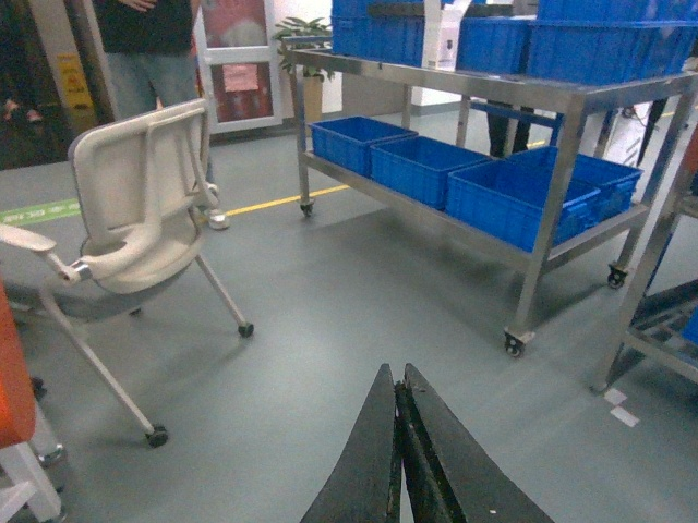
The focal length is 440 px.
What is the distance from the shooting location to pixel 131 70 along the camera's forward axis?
79.62 inches

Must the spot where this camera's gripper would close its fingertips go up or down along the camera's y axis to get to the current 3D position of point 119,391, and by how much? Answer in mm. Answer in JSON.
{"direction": "down", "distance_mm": 287}

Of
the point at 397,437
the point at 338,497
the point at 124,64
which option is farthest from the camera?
the point at 124,64

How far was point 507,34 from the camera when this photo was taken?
1.475 meters

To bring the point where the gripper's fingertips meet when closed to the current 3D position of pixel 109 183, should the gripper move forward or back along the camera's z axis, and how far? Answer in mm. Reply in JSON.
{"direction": "forward", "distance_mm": 825}

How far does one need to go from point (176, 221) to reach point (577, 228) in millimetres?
1286

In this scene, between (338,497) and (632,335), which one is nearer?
(338,497)

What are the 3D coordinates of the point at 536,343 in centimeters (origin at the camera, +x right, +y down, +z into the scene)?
(65.0, 25.9, 162.3)

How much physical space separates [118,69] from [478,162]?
1.681 m

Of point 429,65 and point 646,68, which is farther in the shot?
point 429,65

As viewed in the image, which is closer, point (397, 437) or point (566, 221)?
point (397, 437)

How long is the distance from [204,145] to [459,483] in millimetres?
1287

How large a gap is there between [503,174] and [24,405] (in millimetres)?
1669

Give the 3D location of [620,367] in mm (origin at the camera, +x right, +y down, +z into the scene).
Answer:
(899, 325, 1516)

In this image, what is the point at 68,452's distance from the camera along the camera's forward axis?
1.213 m

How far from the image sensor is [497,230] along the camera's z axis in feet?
4.913

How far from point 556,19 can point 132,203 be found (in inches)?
52.89

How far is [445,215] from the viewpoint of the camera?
1.656 meters

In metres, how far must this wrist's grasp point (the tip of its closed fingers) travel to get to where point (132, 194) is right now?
1.052

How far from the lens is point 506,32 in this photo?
4.837 feet

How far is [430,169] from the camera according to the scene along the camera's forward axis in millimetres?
1654

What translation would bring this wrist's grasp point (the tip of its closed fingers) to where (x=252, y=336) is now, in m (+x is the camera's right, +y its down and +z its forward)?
(-0.407, 0.211, 1.544)

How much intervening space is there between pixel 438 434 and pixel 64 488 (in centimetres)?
139.7

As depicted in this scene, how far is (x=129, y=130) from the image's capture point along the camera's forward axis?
0.891 metres

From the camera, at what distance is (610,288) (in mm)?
1941

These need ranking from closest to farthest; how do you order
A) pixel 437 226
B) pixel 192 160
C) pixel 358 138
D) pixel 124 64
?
pixel 192 160 < pixel 437 226 < pixel 124 64 < pixel 358 138

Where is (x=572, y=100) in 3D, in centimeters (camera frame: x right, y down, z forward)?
(54.3, -44.5, 112.2)
